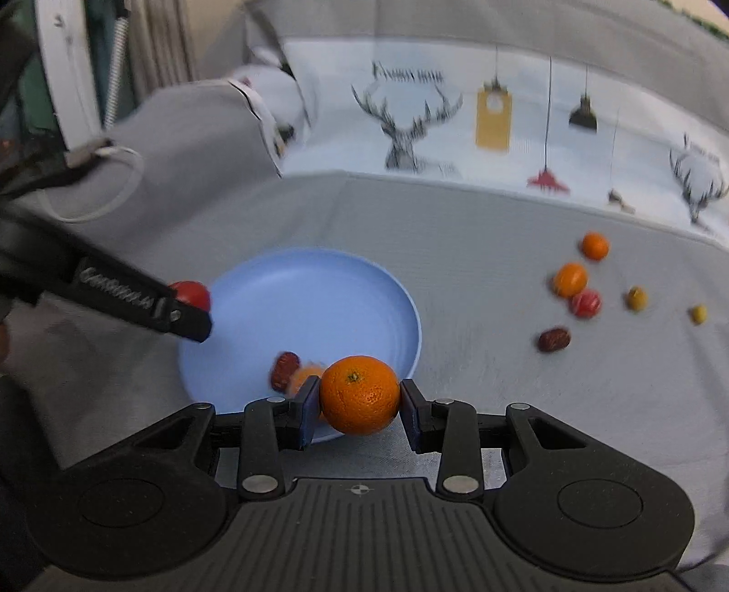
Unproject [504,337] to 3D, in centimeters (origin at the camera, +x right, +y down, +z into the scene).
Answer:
(12.7, 2.9, 28.6)

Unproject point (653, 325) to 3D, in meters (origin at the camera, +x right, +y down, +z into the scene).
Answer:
(0.327, 0.022, 0.277)

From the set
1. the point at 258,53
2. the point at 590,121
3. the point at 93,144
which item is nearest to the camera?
the point at 93,144

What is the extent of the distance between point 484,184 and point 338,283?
1.029ft

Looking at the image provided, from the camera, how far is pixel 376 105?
52.7 centimetres

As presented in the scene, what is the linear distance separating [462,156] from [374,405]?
0.521 meters

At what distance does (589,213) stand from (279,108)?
0.526m

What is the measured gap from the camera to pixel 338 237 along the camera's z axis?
0.395m

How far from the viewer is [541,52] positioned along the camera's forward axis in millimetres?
400

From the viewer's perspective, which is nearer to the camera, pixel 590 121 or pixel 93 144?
pixel 93 144

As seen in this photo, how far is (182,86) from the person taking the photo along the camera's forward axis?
402 mm

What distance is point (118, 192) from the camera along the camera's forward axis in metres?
0.253

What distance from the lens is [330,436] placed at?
0.206m

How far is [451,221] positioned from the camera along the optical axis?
1.354 ft

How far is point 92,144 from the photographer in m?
0.251

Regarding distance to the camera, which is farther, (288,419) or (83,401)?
(83,401)

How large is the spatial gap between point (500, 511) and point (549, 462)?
2.0 cm

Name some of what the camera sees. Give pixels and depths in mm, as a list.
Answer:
- mandarin [359,393]: 122 mm
